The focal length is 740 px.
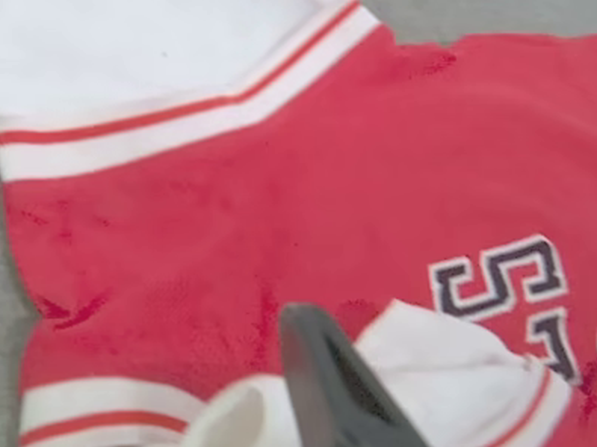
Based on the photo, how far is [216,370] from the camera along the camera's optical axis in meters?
0.20

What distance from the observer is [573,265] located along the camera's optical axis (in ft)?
1.03

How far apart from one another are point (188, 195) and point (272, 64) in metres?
0.07

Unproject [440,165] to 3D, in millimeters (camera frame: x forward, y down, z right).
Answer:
(296, -22, 51)

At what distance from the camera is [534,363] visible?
25.3cm

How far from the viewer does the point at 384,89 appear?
0.30 meters

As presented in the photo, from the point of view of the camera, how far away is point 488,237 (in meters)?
0.29

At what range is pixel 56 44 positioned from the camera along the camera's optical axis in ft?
0.72

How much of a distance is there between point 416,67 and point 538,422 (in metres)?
0.14

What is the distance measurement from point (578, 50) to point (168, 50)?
244 millimetres

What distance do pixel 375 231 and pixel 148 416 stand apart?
11.3 cm

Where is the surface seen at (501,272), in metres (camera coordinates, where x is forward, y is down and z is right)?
(0.288, 0.018, 0.070)

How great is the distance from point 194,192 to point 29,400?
84 millimetres

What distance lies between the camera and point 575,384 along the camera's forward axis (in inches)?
11.25

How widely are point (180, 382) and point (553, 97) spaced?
244 mm

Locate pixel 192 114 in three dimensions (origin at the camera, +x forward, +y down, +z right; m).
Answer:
(0.237, -0.035, -0.034)

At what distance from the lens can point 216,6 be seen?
26.3 cm

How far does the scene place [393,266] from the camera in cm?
26.0
